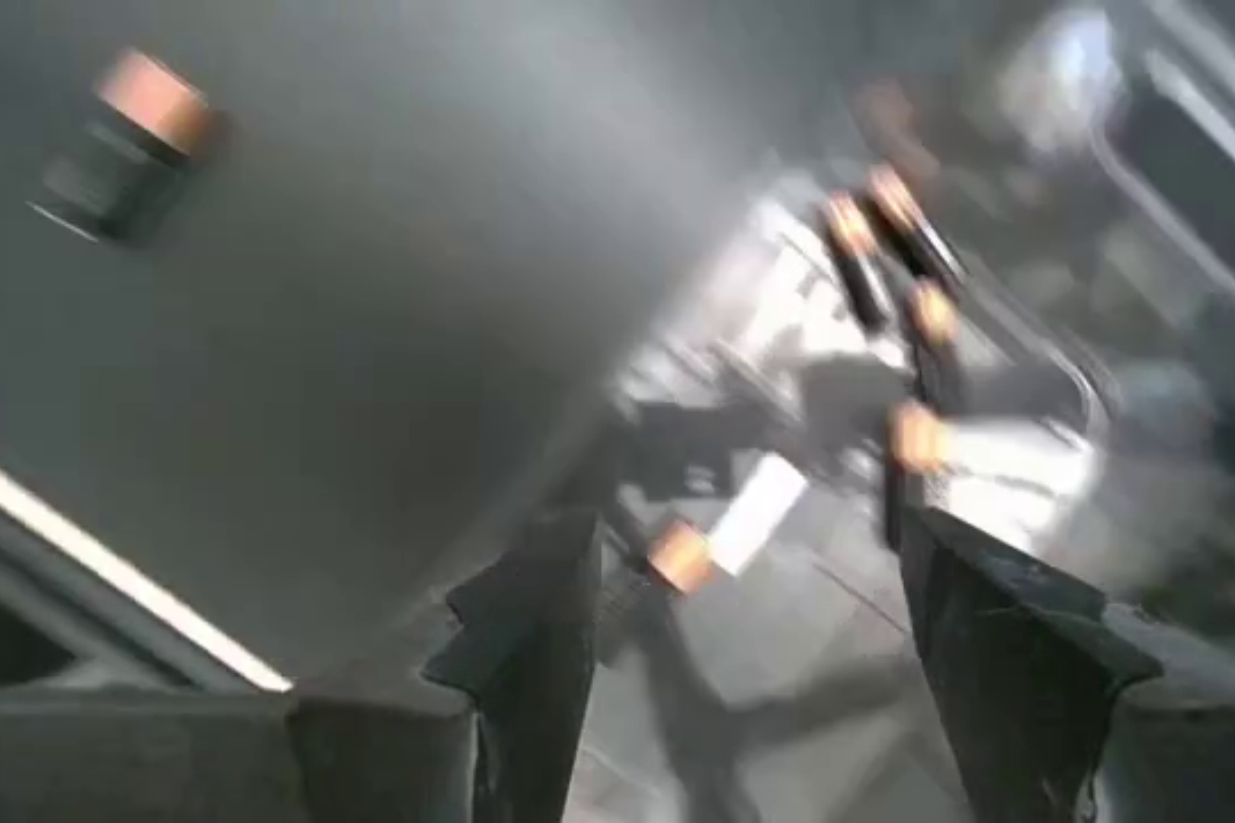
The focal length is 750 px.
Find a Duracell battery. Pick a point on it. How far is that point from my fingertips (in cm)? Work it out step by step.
Where the fingertips would meet: pixel (743, 541), depth ≈ 10.9 cm
Duracell battery: pixel (108, 179), depth ≈ 20.5 cm
Ahead = object depth − fingertip depth = 20.5 − 10.9 = 9.6 cm
Right of the fingertips ≈ -16.8 cm
Down from the fingertips ≈ -8.4 cm
Distance = √(ahead² + right² + down²) = √(9.6² + (-16.8)² + (-8.4)²) = 21.1 cm
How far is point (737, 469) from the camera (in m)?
0.24
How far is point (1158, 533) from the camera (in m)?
0.26
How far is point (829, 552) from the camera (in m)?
0.24
